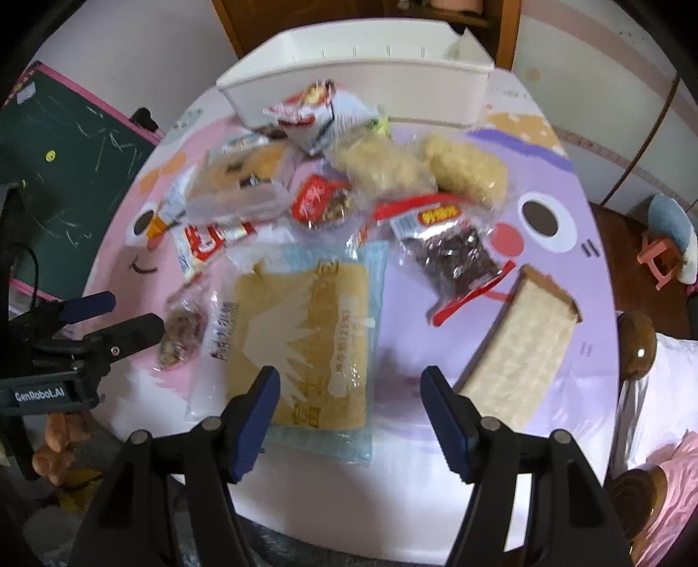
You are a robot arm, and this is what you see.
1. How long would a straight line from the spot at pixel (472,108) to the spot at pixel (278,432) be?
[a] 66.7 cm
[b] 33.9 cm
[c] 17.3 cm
[b] 33.9 cm
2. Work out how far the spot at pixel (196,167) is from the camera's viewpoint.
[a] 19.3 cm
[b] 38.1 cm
[a] 19.3 cm
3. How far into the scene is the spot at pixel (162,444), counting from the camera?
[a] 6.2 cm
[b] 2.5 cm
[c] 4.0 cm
[a] 6.2 cm
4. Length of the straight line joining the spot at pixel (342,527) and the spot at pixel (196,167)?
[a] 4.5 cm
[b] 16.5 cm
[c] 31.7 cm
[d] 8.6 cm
[c] 31.7 cm
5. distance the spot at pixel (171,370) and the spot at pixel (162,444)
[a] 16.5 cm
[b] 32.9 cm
[a] 16.5 cm
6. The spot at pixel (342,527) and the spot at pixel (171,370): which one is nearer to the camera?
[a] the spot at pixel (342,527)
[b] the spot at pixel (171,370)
[a] the spot at pixel (342,527)
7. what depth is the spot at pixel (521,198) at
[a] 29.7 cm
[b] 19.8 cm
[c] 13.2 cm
[b] 19.8 cm
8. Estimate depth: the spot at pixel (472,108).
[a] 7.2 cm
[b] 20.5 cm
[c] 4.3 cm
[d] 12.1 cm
[b] 20.5 cm
